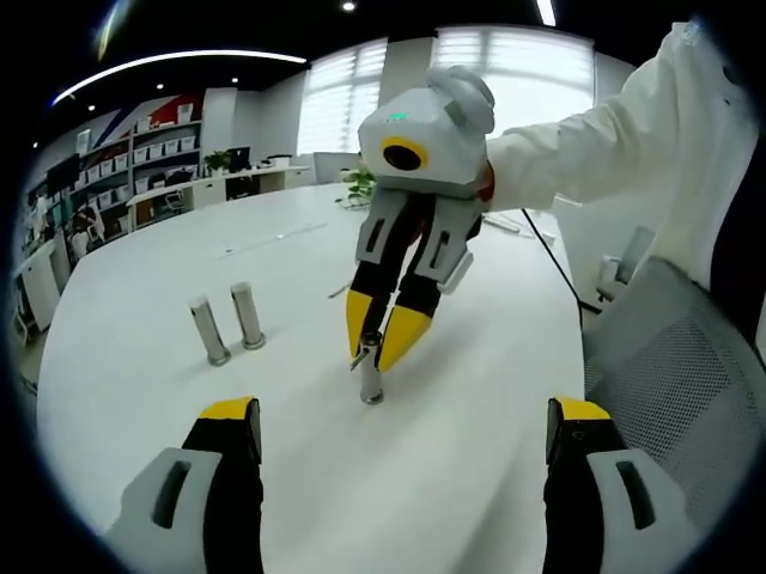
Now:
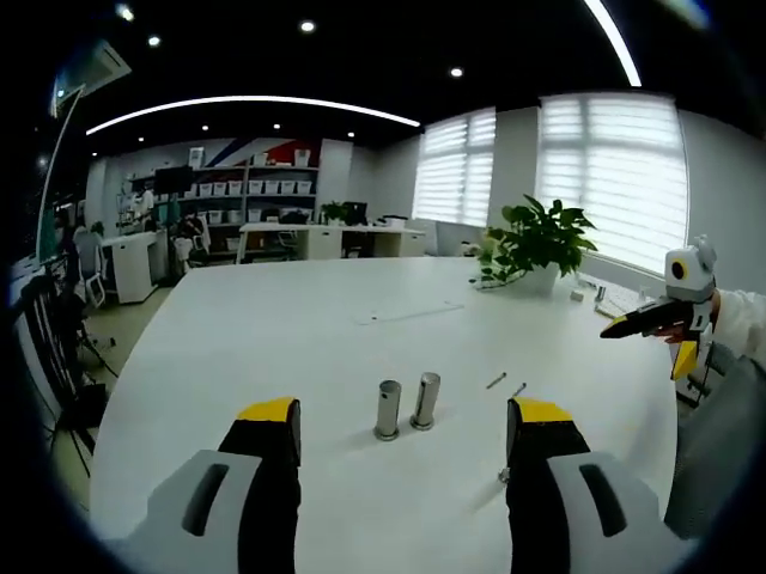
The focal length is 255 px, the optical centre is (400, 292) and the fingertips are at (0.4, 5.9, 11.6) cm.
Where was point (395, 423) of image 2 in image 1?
[223, 348]
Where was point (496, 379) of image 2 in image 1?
[340, 288]
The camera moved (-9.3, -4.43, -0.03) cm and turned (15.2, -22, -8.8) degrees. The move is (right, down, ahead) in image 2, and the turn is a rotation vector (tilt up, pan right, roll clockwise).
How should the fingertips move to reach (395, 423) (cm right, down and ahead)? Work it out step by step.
In image 1: (223, 348)
Lens distortion: too large to triangulate
Depth by eye: about 22.8 cm
Right of the camera: about -0.5 cm
Down from the camera: about 12.9 cm
From the fingertips = (right, down, depth) - fingertips = (-0.5, 12.9, 22.8) - (0.4, 5.9, 11.6) = (-0.9, 7.0, 11.2) cm
Between the fingers? no
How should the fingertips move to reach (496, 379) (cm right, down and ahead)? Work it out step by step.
In image 1: (340, 288)
Lens distortion: too large to triangulate
Depth by eye: about 33.7 cm
Right of the camera: about 13.9 cm
Down from the camera: about 12.6 cm
From the fingertips = (right, down, depth) - fingertips = (13.9, 12.6, 33.7) - (0.4, 5.9, 11.6) = (13.5, 6.7, 22.1) cm
Between the fingers? no
